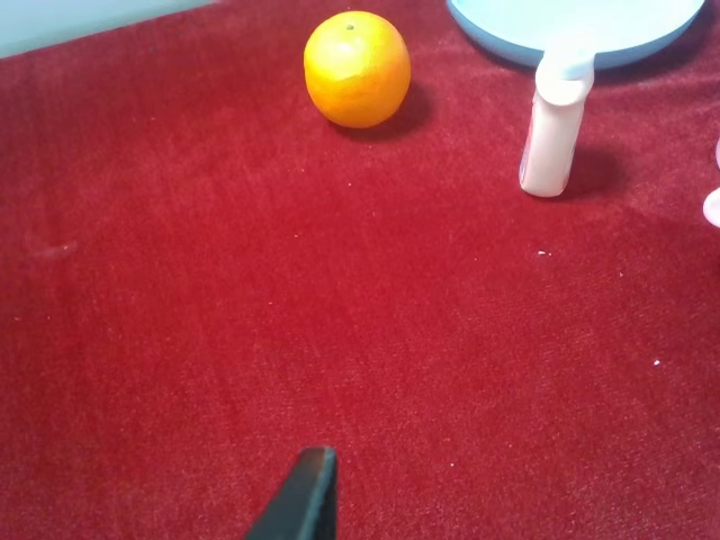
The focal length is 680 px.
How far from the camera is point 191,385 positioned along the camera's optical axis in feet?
1.23

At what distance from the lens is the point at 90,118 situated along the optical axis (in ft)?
1.65

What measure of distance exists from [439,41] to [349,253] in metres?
0.21

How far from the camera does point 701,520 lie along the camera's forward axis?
31.8 cm

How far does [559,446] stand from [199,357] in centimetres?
19.8

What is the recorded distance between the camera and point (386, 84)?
45.1 cm

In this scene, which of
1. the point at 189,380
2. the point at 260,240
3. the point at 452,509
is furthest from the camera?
the point at 260,240

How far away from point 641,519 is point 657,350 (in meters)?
0.09

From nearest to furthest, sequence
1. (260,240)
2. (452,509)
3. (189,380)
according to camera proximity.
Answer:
1. (452,509)
2. (189,380)
3. (260,240)

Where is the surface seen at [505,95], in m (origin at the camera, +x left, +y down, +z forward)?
(-0.098, -0.127, 0.484)

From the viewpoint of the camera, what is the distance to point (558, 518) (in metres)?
0.32

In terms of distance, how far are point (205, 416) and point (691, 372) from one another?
0.838 ft

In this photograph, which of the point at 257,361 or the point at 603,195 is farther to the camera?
the point at 603,195

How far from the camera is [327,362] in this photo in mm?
375

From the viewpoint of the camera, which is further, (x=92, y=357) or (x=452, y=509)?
(x=92, y=357)

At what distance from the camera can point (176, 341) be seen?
0.39 m

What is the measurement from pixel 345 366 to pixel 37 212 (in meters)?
0.24

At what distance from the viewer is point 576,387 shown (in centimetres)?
35.9

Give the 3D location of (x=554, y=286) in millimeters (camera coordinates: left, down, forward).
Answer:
(-108, 7, 394)

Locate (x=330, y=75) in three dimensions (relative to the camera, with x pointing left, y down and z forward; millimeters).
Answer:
(24, -130, 446)

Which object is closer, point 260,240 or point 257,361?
point 257,361

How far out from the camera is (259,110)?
495 mm

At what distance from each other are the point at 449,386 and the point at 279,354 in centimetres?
9.5
